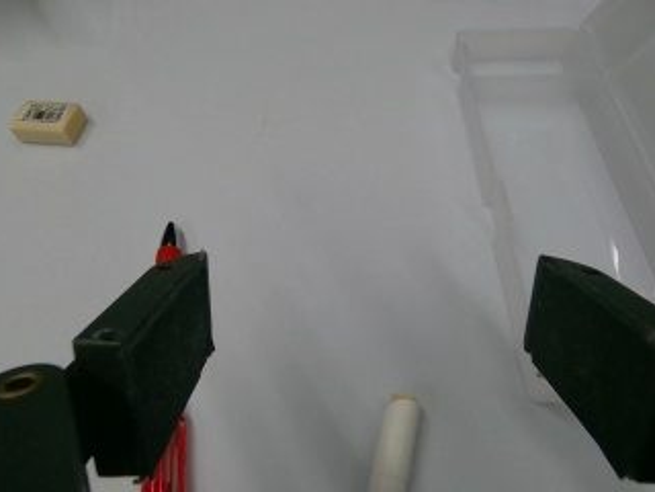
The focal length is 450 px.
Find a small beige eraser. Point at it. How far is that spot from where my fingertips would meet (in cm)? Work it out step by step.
Where the fingertips would meet: at (360, 271), depth ≈ 11.2 cm
Small beige eraser: at (50, 124), depth ≈ 24.4 cm
Forward = object depth - fingertip depth = 24.4 - 11.2 = 13.2 cm
Right of the fingertips ≈ -16.0 cm
Down from the fingertips ≈ -7.4 cm
Distance = sqrt(forward^2 + right^2 + down^2) = sqrt(13.2^2 + (-16.0)^2 + (-7.4)^2) = 22.0 cm
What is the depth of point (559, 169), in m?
0.230
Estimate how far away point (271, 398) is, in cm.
17.3
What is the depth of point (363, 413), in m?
0.169
